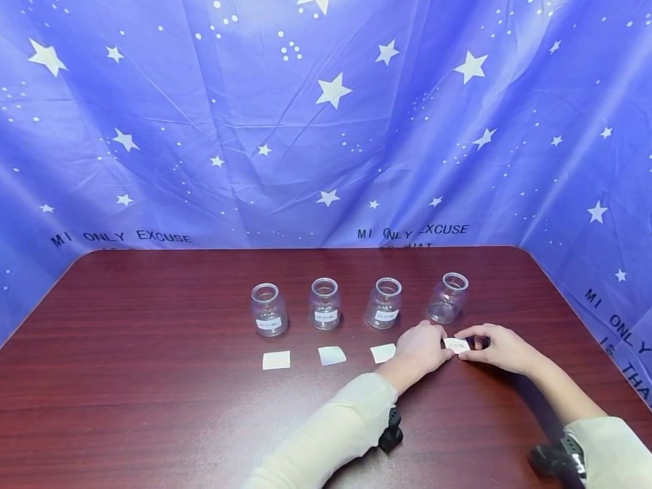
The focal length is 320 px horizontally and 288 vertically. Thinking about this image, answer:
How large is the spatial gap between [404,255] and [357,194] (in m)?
0.212

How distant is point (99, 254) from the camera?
71.7cm

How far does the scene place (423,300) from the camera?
2.046ft

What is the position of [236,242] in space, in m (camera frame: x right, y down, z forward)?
(-0.195, -0.004, 0.701)

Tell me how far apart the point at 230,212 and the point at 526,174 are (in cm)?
58.6

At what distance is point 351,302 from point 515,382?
30.0 cm

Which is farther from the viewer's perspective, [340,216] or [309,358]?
[340,216]

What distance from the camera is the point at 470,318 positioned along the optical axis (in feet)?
1.899

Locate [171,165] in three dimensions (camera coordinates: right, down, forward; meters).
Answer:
(-0.255, -0.146, 0.539)

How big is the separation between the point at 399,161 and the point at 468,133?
5.19 inches

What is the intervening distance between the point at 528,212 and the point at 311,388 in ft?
1.946

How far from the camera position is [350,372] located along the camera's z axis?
1.632 feet

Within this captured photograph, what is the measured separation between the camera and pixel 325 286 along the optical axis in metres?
0.533

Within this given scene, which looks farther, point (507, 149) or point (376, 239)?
point (376, 239)

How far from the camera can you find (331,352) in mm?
510

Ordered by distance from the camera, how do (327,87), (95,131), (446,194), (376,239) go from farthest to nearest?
(376,239)
(446,194)
(95,131)
(327,87)

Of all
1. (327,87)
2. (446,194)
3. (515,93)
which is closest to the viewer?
(327,87)

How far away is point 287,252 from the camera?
74.4 centimetres

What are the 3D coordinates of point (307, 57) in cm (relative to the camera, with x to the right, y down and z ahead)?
(-2.4, -26.3, 40.3)

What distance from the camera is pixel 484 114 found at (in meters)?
0.491

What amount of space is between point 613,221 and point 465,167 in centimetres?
24.9

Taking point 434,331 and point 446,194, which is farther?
point 446,194

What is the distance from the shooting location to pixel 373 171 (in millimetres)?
589
